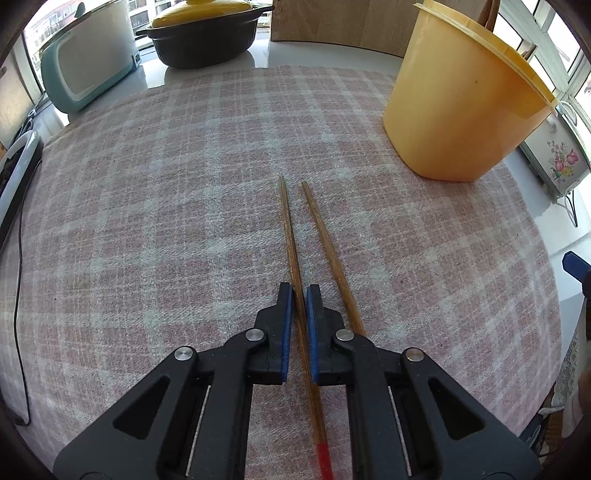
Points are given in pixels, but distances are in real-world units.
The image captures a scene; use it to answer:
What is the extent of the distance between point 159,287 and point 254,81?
226mm

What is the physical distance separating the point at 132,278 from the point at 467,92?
0.246 meters

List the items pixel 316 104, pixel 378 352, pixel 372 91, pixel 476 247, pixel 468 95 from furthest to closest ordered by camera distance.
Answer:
pixel 372 91 → pixel 316 104 → pixel 476 247 → pixel 468 95 → pixel 378 352

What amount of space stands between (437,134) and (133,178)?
23.8cm

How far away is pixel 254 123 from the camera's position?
0.591ft

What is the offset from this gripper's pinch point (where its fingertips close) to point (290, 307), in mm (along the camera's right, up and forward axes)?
(-3, 2, -33)

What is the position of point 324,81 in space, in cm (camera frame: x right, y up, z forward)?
(3.3, 18.1, 22.6)

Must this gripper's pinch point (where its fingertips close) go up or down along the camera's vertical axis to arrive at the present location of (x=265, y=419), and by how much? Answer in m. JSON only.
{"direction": "down", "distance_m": 0.069}

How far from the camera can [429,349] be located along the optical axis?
119mm

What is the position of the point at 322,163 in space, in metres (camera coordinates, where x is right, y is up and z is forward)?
(0.020, 0.053, 0.169)

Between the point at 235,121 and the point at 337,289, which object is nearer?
the point at 337,289

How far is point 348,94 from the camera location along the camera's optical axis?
21.9 centimetres

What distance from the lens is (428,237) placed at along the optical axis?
153 millimetres

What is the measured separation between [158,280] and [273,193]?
0.095 m

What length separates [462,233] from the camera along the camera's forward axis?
0.160m

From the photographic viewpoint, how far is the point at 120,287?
112mm

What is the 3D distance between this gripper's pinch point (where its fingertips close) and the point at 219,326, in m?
0.049

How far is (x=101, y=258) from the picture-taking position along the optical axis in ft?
0.383

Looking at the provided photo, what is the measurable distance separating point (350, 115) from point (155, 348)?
0.250 metres

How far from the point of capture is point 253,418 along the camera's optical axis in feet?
0.306

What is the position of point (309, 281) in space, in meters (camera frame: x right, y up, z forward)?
(0.008, -0.028, 0.131)

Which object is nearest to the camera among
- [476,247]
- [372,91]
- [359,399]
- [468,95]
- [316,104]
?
[359,399]

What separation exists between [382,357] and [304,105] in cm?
21.6

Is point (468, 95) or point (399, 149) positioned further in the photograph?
point (399, 149)

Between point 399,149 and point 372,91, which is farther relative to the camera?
point 372,91

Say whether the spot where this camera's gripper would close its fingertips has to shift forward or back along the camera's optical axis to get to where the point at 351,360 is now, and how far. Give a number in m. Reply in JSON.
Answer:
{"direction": "back", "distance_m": 0.064}

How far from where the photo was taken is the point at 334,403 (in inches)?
4.00
